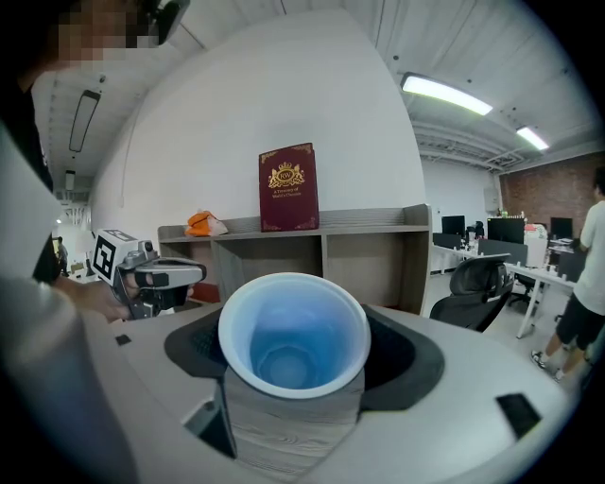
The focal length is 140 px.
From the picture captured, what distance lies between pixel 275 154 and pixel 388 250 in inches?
17.29

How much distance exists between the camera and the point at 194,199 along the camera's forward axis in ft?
1.721

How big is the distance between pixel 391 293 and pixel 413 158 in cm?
46.3

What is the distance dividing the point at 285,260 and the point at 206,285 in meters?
0.371

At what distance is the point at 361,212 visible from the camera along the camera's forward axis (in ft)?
1.337

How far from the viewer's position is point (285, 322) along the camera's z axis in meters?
0.098

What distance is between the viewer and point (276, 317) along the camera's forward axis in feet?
0.314

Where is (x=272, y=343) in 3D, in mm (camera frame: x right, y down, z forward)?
(-24, 87, 100)

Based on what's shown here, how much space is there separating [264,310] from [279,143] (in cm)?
52.0

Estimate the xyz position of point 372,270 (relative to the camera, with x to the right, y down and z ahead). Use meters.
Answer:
(0.231, 0.106, 0.425)

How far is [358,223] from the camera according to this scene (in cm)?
41.1

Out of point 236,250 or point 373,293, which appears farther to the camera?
point 236,250

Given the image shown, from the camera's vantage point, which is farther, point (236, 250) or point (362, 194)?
point (236, 250)

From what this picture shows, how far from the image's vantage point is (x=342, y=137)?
0.402 meters

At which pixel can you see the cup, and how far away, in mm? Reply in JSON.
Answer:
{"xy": [293, 335], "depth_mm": 102}

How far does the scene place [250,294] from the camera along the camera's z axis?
0.256 feet

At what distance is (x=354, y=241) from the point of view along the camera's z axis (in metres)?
0.428

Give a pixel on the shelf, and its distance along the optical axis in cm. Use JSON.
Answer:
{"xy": [360, 230], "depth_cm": 29.9}

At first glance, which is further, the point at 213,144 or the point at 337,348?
the point at 213,144
